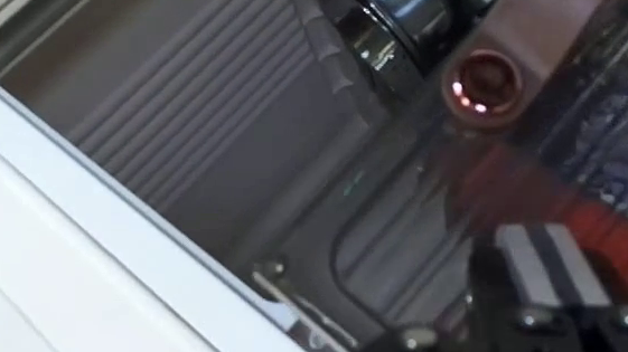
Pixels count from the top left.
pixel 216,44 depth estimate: 47.8 centimeters
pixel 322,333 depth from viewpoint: 23.8 centimeters
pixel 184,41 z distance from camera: 46.0 centimeters
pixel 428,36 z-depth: 46.4 centimeters
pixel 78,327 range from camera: 26.2 centimeters
